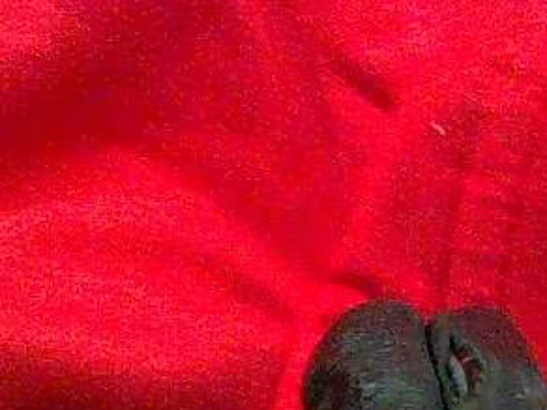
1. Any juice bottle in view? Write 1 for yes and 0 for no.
0
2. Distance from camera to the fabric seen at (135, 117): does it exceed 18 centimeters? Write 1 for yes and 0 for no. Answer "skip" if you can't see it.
0
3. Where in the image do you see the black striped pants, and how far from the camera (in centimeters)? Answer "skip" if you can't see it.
skip
